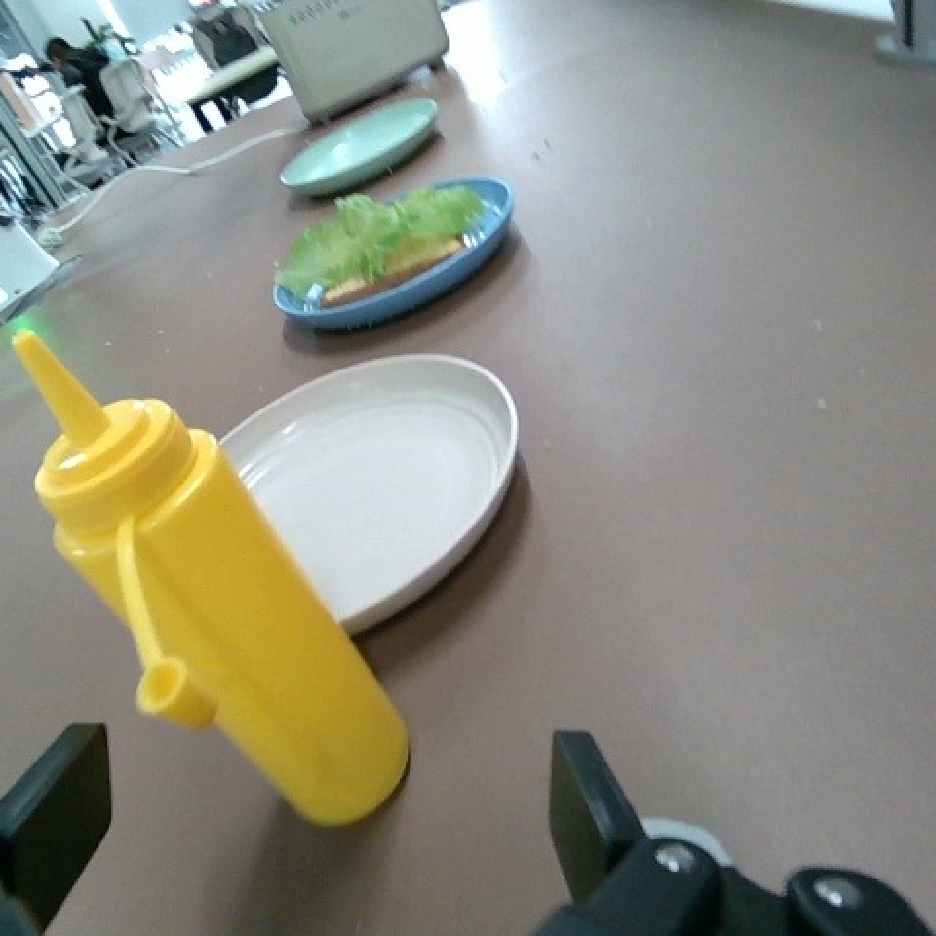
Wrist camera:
The TCP, moving up or down in the tool frame to center on the yellow squeeze bottle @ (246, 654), needs to go 1 cm up.
Ignoring sideways offset, the yellow squeeze bottle is ahead of the fingertips along the gripper's pointing direction by 3 cm.
With respect to the fingers, the yellow squeeze bottle is located on the left.
The up/down offset of the blue plate @ (363, 312) from the tool axis, in the gripper's frame, is 13 cm up.
Measured from the camera, the blue plate @ (363, 312) is 52 cm away.
